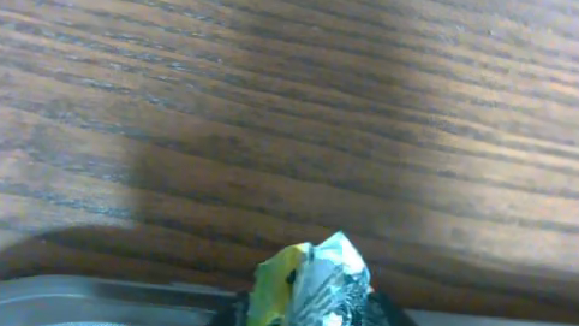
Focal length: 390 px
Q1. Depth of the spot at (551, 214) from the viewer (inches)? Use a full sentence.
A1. The estimated depth of the spot at (551, 214) from the camera is 5.2 inches.

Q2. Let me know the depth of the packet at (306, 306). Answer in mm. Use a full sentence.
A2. The distance from the camera to the packet at (306, 306) is 79 millimetres.

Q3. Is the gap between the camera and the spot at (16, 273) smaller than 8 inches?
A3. yes

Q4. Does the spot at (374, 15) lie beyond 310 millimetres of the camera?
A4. no

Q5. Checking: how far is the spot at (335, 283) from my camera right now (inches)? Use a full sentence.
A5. Along the camera's viewing axis, the spot at (335, 283) is 3.2 inches out.

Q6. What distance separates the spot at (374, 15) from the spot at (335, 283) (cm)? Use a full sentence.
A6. From the spot at (374, 15) to the spot at (335, 283) it is 8.7 centimetres.

